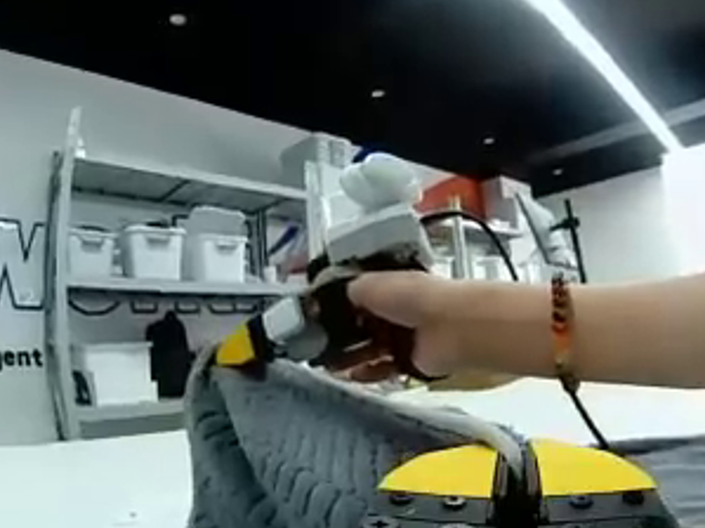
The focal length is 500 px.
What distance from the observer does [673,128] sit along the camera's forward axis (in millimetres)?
4298

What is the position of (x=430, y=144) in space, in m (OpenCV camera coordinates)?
(0.685, -1.075, 4.399)

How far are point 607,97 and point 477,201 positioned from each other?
1.674m

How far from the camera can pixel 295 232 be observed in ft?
11.407

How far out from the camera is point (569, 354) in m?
0.248

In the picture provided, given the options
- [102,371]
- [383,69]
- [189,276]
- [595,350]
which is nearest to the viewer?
[595,350]

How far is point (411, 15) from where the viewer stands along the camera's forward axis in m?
2.714

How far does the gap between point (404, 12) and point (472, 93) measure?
1.151m

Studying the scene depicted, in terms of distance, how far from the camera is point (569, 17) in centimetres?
241.0

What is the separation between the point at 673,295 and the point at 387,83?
345.6cm

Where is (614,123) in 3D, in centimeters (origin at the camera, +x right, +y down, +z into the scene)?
(252.4, -138.9, 427.5)

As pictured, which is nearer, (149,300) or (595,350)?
(595,350)

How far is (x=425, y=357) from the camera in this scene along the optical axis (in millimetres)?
308

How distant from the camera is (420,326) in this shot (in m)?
0.304

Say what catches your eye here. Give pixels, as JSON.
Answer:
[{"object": "grey knitted towel", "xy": [302, 470]}]

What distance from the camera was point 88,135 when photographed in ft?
8.724

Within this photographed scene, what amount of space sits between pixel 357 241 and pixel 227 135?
327.6cm

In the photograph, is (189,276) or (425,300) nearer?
(425,300)
